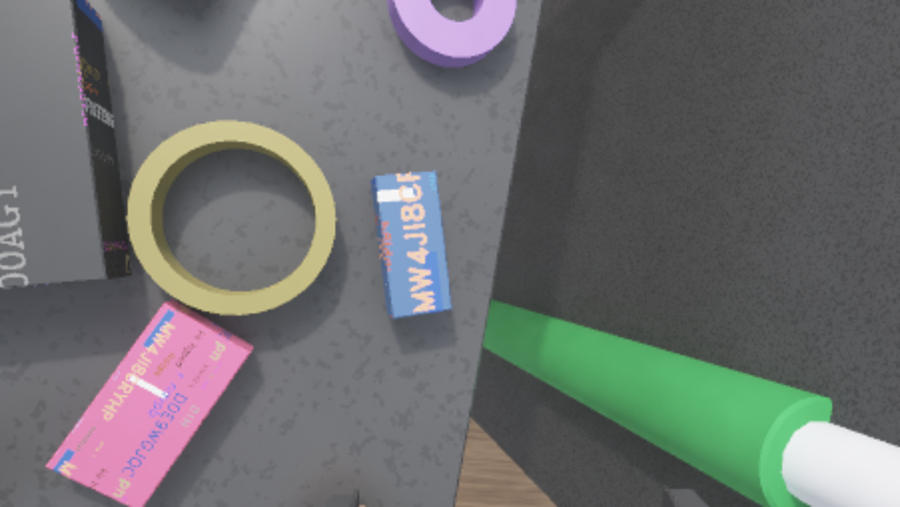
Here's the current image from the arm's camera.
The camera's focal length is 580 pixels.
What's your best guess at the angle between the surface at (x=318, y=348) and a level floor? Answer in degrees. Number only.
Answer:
0
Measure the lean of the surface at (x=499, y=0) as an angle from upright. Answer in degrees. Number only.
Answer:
90
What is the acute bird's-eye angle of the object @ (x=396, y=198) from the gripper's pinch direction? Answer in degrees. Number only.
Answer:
84
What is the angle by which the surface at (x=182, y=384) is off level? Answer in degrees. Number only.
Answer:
0
